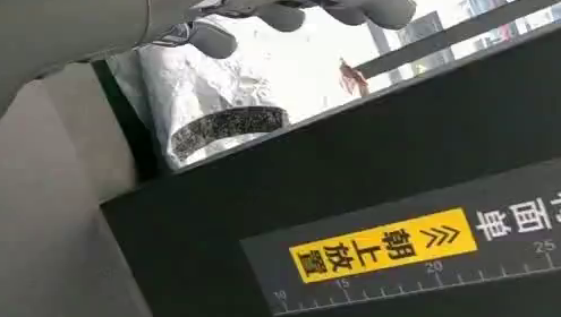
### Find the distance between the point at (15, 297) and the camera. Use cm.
The camera sees the point at (15, 297) at a depth of 24.1cm.

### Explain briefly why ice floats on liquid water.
Ice is less dense than liquid water because its molecules spread out into an open crystal structure as it freezes.

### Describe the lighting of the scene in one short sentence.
The scene is brightly lit, with a washed-out white area near the top.

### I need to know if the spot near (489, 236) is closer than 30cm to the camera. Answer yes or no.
yes

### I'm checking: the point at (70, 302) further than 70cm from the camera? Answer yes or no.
no

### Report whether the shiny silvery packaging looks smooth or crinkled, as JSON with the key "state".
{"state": "crinkled"}

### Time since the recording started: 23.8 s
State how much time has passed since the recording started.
23.8 seconds

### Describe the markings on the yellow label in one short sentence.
It has black Chinese characters and a pair of black chevrons.

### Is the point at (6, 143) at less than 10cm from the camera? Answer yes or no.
no

